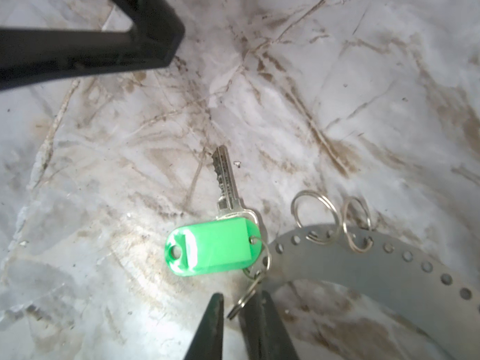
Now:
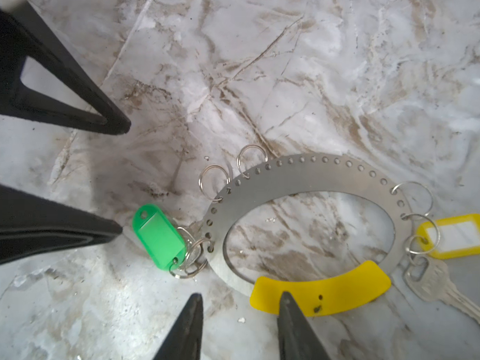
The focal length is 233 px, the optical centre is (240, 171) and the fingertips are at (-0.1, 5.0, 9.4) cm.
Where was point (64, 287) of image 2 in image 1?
[49, 333]
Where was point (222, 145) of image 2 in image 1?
[259, 145]
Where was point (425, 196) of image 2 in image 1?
out of view
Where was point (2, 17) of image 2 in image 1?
out of view
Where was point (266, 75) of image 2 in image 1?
[329, 34]
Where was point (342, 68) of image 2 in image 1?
[455, 24]
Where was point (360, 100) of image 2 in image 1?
out of view
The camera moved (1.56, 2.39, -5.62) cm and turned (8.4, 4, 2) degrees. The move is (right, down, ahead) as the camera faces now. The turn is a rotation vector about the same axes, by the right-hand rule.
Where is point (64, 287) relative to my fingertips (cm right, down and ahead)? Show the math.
In image 1: (49, 333)
Lens distortion: small
Without the rotation = (49, 333) rotated by (-8.4, -4, -2) degrees = (-1, 413)
Disparity in y = 413 - 287 = 126 px
Pixels from centre = 413 - 171 = 242 px
Depth = (focal length × move down - pixels from centre × move ahead) / disparity = (233 × 2.39 - 242 × (-5.62)) / 126 = (556.87 - (-1360.04)) / 126 = 1916.91 / 126 = 15.2 cm
Right of the camera ≈ -11.5 cm
Down from the camera ≈ 7.1 cm
From the fingertips = (right, down, depth) - fingertips = (-11.5, 7.1, 15.2) - (-0.1, 5.0, 9.4) = (-11.4, 2.1, 5.8) cm
Between the fingers? no
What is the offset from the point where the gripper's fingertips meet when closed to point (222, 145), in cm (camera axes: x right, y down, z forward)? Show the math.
In image 1: (259, 145)
Lens distortion: small
Without the rotation = (259, 145) rotated by (-8.4, -4, -2) degrees = (242, 179)
Disparity in y = 179 - 145 = 34 px
Pixels from centre = 179 - 171 = 8 px
Depth = (focal length × move down - pixels from centre × move ahead) / disparity = (233 × 2.39 - 8 × (-5.62)) / 34 = (556.87 - (-44.96)) / 34 = 601.83 / 34 = 17.7 cm
Right of the camera = (x - centre x) × depth / focal length = (222 - 240) × 17.7 / 233 = -1.4 cm
Down from the camera = (y - centre y) × depth / focal length = (145 - 171) × 17.7 / 233 = -2.0 cm
From the fingertips = (right, down, depth) - fingertips = (-1.4, -2.0, 17.7) - (-0.1, 5.0, 9.4) = (-1.3, -7.0, 8.3) cm
Between the fingers? no
